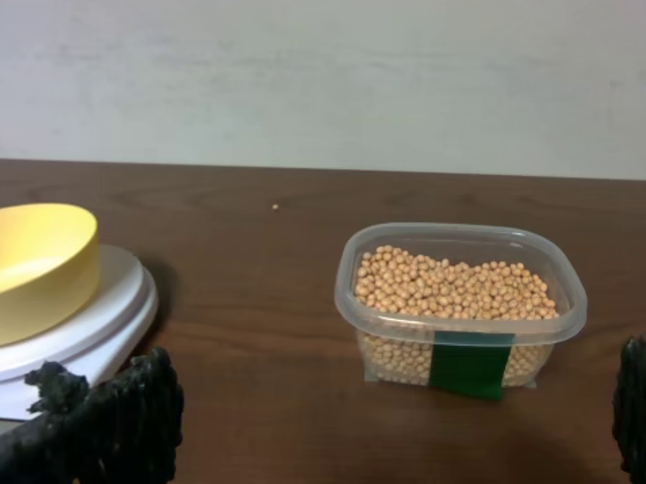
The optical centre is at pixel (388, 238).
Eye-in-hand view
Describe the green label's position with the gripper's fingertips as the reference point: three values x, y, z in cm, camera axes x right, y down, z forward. 5.0, 5.2, 18.5
